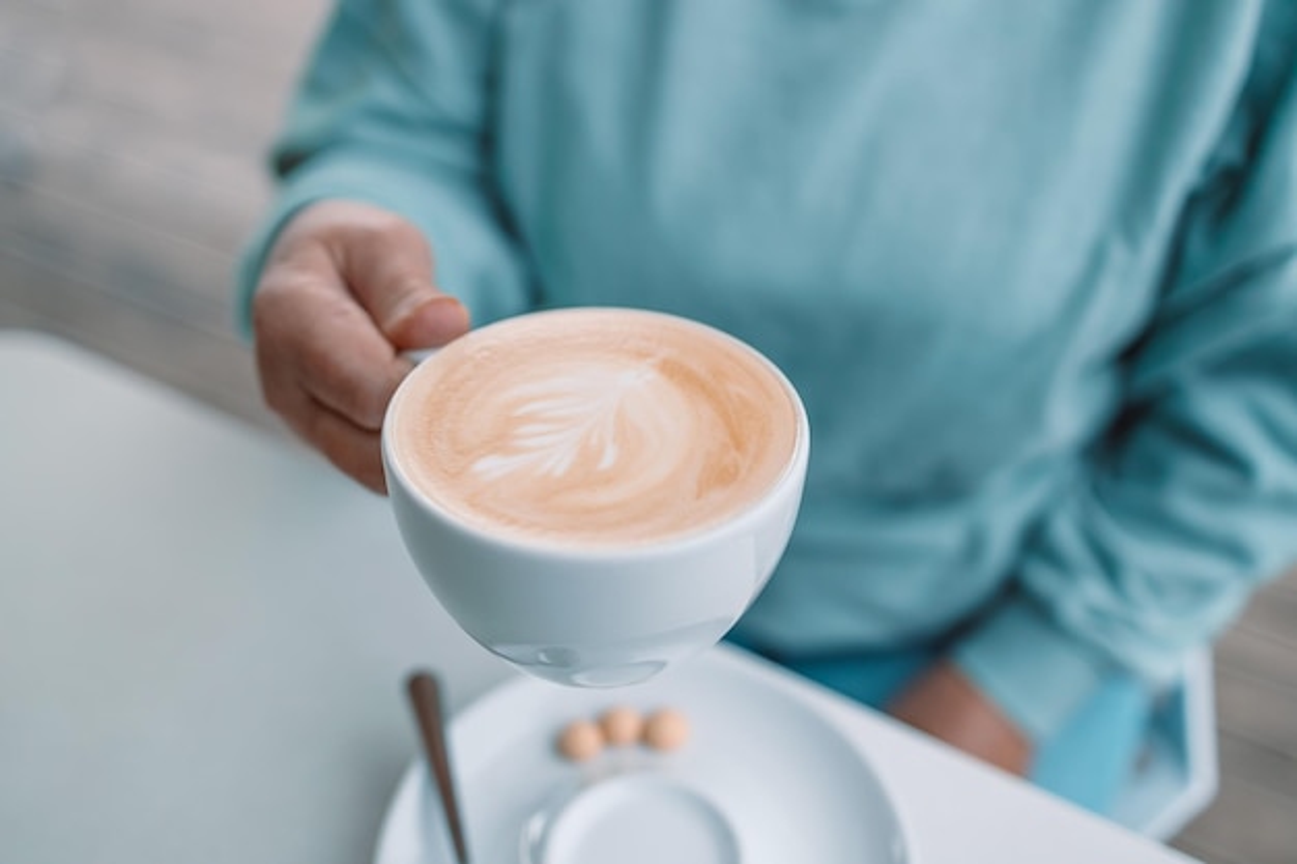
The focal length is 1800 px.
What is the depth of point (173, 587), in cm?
61.2
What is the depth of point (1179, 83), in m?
0.626
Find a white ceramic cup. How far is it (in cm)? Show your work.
Location: (595, 583)
Edges: (425, 579), (769, 574)
Size in the image = √((769 - 425)² + (579 - 574)²) = 344 px
Actual size ≈ 8.5 cm
Depth = focal length · actual size / size in the image = 1800 · 8.5 / 344 = 44.5 cm
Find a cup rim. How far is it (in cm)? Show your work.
Location: (632, 548)
Edges: (388, 481), (806, 448)
Size in the image = √((806 - 388)² + (481 - 448)²) = 419 px
Actual size ≈ 10.6 cm
Depth = focal length · actual size / size in the image = 1800 · 10.6 / 419 = 45.5 cm
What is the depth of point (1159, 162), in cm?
63.3
